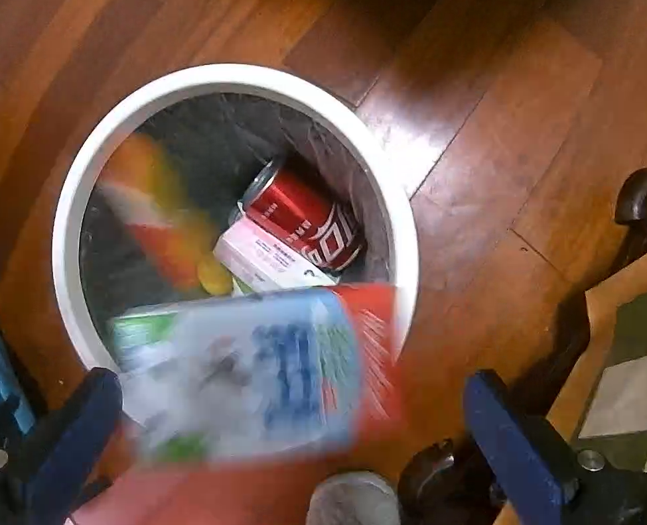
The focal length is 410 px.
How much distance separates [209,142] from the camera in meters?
0.302

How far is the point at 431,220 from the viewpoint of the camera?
18.46 inches

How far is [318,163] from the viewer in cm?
30.6

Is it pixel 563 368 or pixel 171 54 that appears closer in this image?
pixel 563 368

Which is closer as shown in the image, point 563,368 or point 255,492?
point 563,368

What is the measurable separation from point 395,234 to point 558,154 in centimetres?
36.7

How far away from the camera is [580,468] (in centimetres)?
6.7

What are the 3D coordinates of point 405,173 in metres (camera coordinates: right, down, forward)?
(0.098, -0.104, 0.470)

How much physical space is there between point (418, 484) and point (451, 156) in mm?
407

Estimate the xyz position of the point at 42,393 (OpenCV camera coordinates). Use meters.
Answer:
(-0.474, 0.229, 0.555)

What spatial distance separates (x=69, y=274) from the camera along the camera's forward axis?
0.246 meters

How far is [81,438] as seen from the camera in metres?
0.081

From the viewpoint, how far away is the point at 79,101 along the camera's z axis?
526mm

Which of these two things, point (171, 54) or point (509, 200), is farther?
point (171, 54)

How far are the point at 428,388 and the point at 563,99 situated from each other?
1.342 feet

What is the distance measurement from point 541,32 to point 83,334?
61.8 cm

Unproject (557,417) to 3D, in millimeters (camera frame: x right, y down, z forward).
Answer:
(208, 135, 300)

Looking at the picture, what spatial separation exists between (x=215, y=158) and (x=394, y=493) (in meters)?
0.451

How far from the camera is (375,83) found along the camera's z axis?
46.9 cm

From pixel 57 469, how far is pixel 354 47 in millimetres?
523

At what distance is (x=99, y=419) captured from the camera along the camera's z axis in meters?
0.091
